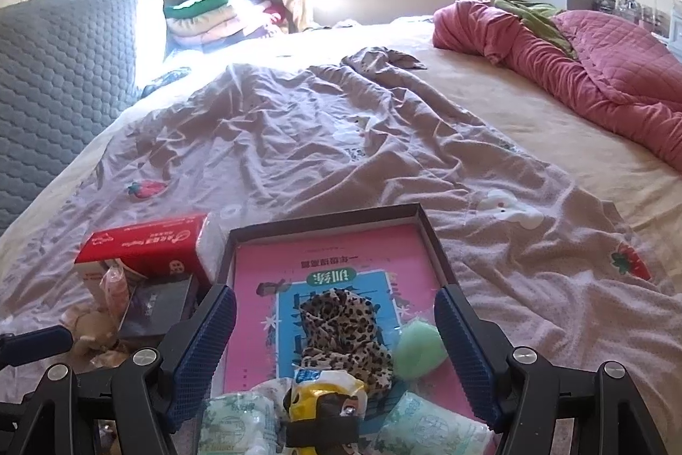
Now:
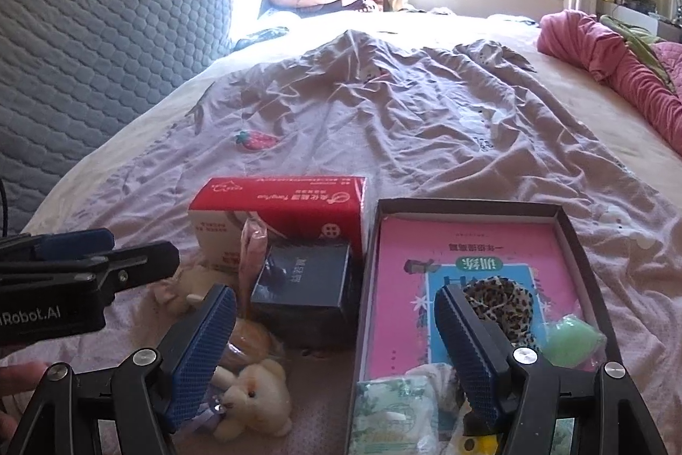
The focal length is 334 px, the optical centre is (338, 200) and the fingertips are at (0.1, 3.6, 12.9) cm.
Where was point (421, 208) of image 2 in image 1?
[272, 231]
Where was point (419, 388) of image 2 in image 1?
[249, 402]
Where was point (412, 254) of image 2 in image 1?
[265, 277]
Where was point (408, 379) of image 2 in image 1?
[244, 394]
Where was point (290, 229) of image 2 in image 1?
[148, 270]
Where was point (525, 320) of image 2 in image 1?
[362, 329]
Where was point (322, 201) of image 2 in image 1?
[168, 242]
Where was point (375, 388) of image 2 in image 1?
[215, 404]
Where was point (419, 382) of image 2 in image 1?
[249, 397]
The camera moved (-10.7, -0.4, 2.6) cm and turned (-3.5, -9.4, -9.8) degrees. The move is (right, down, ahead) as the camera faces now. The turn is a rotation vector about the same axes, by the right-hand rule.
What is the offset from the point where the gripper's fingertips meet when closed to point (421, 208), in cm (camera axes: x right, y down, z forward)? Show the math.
Match in image 1: (272, 231)
Lens distortion: small
With the camera's turn undone = (272, 231) rotated by (3.5, 9.4, 9.8) degrees = (325, 203)
Shift in x = 325 - 421 = -96 px
Pixels from centre = 325 - 338 = -13 px
Depth = (focal length × move right - pixels from centre × move ahead) / shift = (334 × (-10.7) - (-13) × 2.6) / (-96) = (-3573.8 - (-33.8)) / (-96) = -3540 / (-96) = 36.9 cm
Right of the camera ≈ 9.4 cm
Down from the camera ≈ 0.8 cm
From the fingertips = (right, down, depth) - fingertips = (9.4, 0.8, 36.9) - (0.1, 3.6, 12.9) = (9.3, -2.8, 24.0) cm
If I closed now, would that point be between the fingertips? no
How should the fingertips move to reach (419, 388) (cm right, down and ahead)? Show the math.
Match in image 1: (249, 402)
Lens distortion: too large to triangulate
Depth by eye ≈ 19.5 cm
Right of the camera ≈ 5.5 cm
Down from the camera ≈ 12.7 cm
From the fingertips = (right, down, depth) - fingertips = (5.5, 12.7, 19.5) - (0.1, 3.6, 12.9) = (5.4, 9.1, 6.6) cm
If I closed now, would that point be between the fingertips? no
